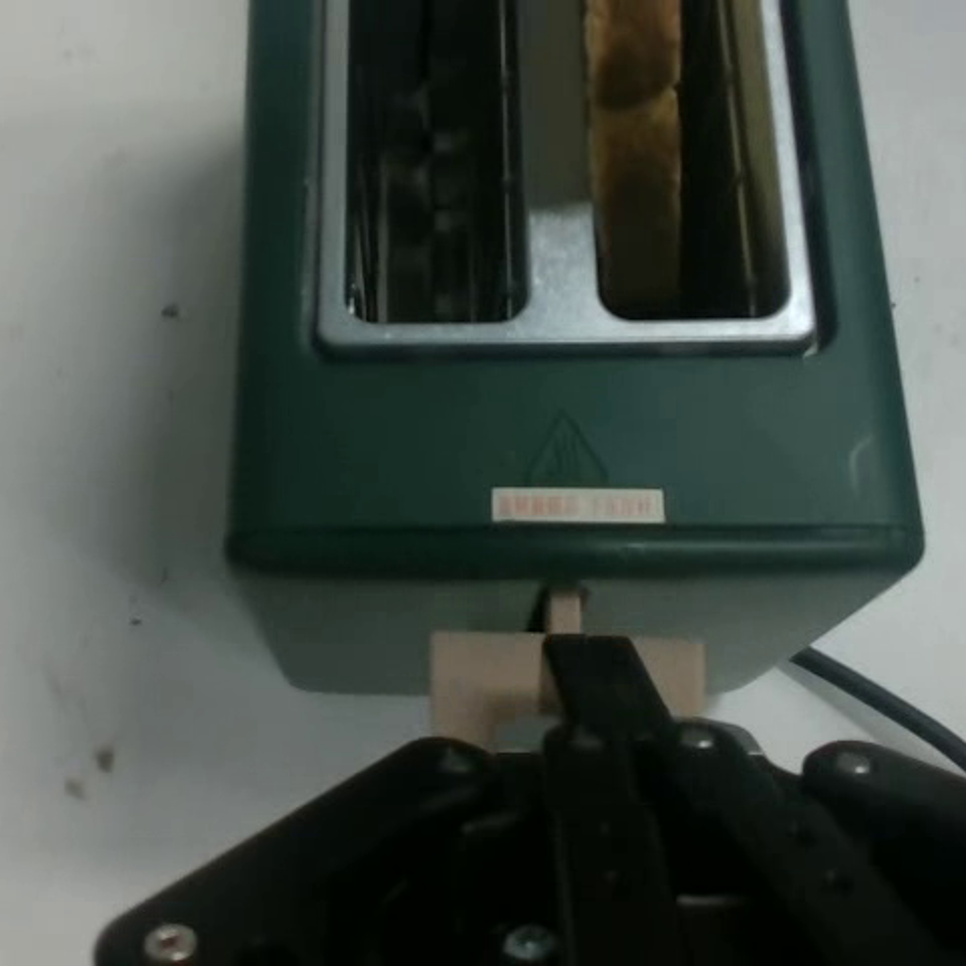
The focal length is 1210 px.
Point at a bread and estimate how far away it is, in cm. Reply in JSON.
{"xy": [638, 141], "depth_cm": 22.5}
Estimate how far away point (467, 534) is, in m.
0.220
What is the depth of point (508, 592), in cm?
23.0
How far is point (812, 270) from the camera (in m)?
0.237
